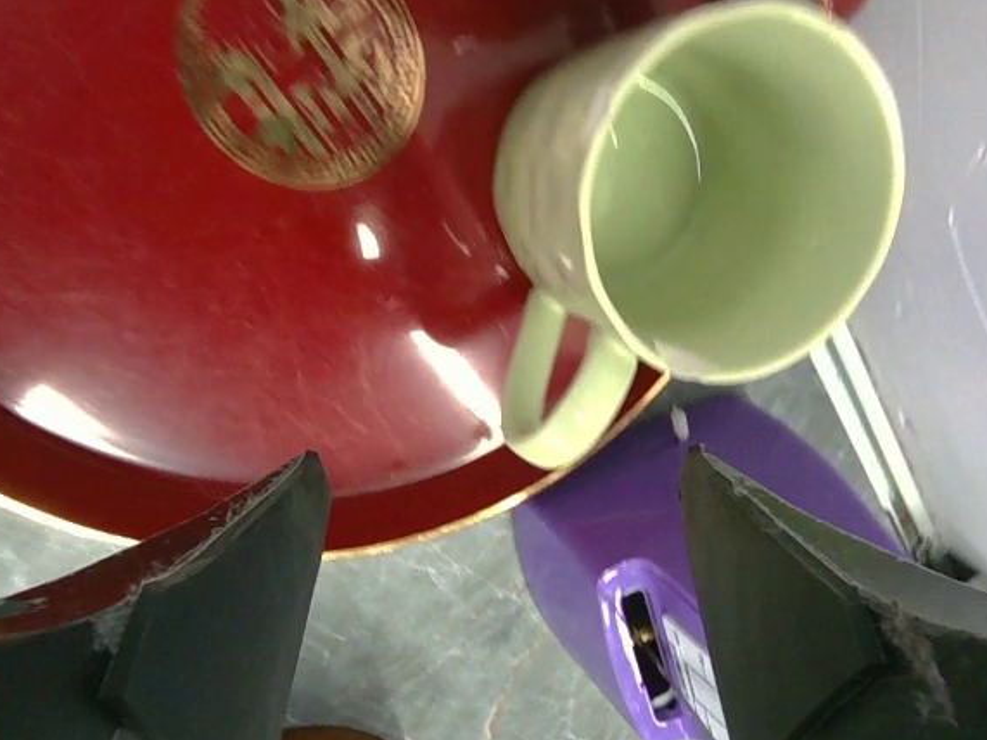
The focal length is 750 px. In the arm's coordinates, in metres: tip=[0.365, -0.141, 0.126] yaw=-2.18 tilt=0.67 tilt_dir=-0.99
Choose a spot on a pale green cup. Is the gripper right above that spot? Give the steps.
Pale green cup: at (700, 159)
Spot straight below the gripper: (411, 348)
Offset right in the image ≈ 0.098 m
Offset up in the image ≈ 0.062 m
Image right, in the arm's axes = (cos(yaw), sin(yaw)) = (cos(-2.18), sin(-2.18)) = (-0.572, -0.820)
Image up, in the arm's axes = (-sin(yaw), cos(yaw)) = (0.820, -0.572)
Move = offset right × image right + offset up × image up = 0.098 × (-0.572, -0.820) + 0.062 × (0.820, -0.572) = (-0.005, -0.116) m
New position = tip + move = (0.365, -0.141) + (-0.005, -0.116) = (0.360, -0.257) m
Length of the move = √((-0.005)² + (-0.116)²) = 0.116 m
Lined up (within 0.02 m)? 0.116 ≥ 0.02, so no
